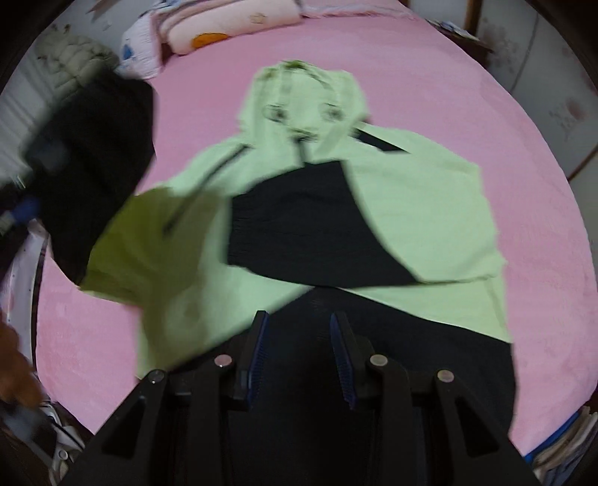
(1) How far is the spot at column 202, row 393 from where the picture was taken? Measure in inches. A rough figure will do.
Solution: 2 inches.
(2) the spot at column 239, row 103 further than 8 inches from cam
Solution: Yes.
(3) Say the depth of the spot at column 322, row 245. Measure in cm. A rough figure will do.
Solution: 28 centimeters.
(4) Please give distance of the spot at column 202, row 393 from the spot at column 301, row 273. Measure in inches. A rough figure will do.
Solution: 9 inches.
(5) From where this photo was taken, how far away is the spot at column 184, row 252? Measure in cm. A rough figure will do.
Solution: 30 centimeters.
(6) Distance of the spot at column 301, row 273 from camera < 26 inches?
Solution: Yes.
